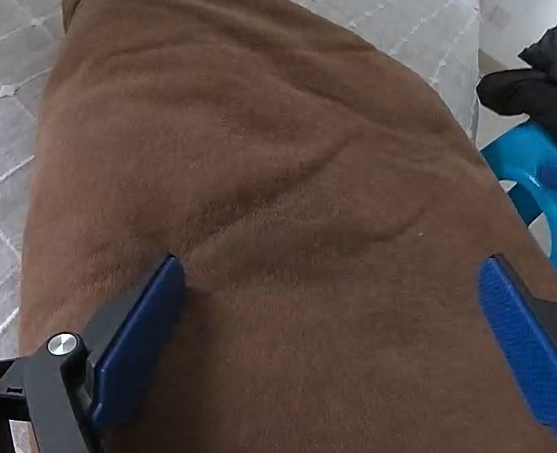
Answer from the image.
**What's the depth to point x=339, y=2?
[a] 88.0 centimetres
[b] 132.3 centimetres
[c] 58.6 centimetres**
c

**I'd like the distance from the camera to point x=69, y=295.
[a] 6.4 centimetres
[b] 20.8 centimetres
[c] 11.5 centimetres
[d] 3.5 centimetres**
c

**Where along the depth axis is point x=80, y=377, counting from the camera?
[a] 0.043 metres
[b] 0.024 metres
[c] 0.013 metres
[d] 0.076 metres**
d

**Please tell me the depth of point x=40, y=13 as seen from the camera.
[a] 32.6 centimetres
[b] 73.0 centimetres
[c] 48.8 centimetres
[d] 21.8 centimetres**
a

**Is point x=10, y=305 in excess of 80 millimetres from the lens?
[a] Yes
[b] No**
a

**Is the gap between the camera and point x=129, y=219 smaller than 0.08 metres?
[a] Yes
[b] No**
b

